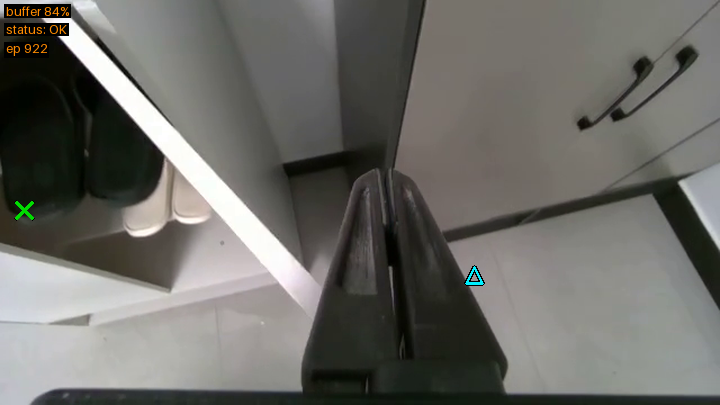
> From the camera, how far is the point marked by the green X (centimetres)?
36.8
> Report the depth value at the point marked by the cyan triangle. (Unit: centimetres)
103.8
